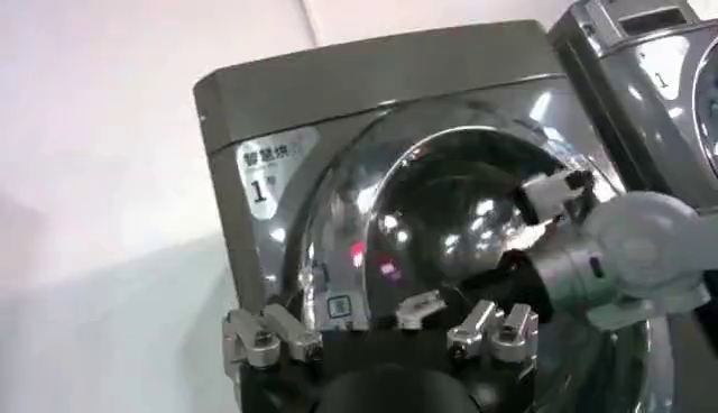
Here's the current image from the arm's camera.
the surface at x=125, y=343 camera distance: 109 cm.
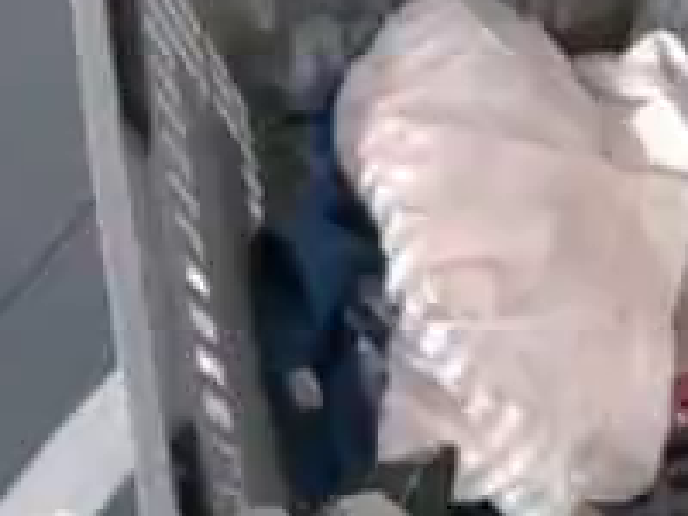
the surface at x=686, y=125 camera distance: 54 cm.
